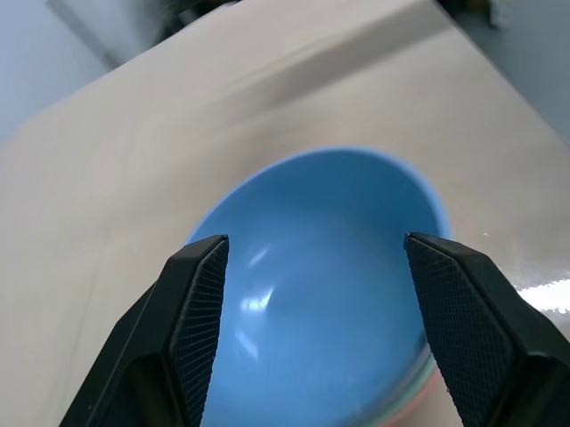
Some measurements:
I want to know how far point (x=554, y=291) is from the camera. 173 millimetres from the camera.
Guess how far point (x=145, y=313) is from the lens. Depth: 65 millimetres.
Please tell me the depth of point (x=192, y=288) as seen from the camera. Approximately 70 millimetres.
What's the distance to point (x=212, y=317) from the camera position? Somewhere near 82 millimetres.
